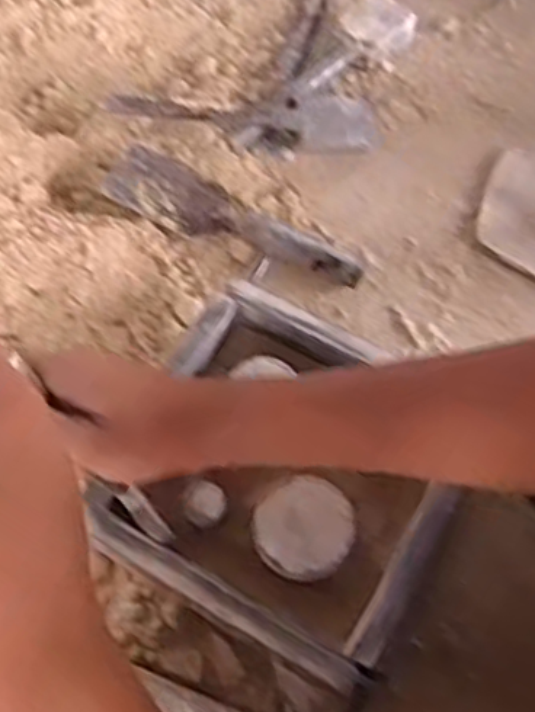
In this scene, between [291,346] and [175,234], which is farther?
[175,234]

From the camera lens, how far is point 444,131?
3.006 feet

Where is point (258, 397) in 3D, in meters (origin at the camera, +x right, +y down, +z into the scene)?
(-0.005, 0.021, 0.448)

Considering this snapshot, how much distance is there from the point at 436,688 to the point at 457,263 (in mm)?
391

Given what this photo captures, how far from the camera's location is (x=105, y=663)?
0.23m

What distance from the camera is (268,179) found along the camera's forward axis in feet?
2.90

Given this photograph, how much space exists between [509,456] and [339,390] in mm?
89

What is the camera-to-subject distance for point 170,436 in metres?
0.44

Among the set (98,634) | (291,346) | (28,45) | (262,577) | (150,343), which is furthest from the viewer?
(28,45)

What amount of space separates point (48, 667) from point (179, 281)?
2.105 feet

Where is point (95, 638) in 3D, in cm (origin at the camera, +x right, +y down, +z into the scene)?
(-4.6, 7.5, 22.6)

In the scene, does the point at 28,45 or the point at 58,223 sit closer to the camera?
the point at 58,223

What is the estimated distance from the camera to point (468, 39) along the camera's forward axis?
96.8 cm

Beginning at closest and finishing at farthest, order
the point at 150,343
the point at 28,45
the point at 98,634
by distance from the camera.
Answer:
the point at 98,634, the point at 150,343, the point at 28,45

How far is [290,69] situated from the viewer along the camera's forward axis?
0.94m

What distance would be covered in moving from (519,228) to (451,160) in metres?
0.11

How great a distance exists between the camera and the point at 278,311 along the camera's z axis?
697 millimetres

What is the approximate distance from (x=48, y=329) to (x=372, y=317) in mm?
312

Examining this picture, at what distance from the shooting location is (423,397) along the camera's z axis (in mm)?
434

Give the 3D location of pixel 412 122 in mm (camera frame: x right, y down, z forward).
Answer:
(153, -250, 918)

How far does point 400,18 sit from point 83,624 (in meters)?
0.85

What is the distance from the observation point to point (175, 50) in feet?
3.10

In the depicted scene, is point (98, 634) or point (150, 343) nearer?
point (98, 634)
